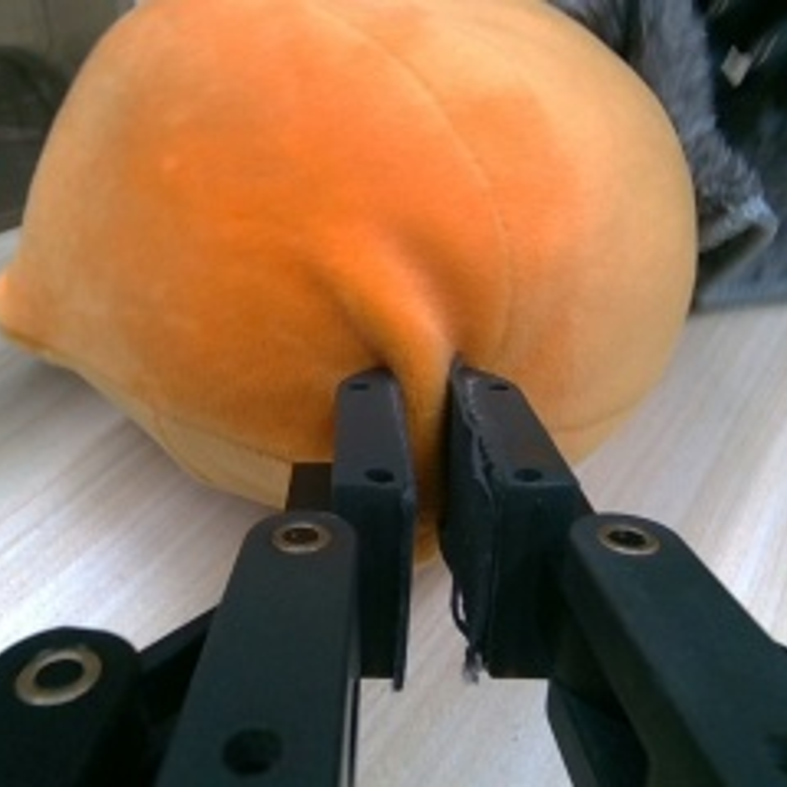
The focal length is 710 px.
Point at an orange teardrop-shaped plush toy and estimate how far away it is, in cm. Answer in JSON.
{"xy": [362, 185], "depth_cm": 10.7}
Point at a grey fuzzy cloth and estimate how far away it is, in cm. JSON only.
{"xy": [782, 185], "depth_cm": 21.9}
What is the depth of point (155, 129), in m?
0.119
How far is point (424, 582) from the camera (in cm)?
16.5
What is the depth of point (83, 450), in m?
0.178
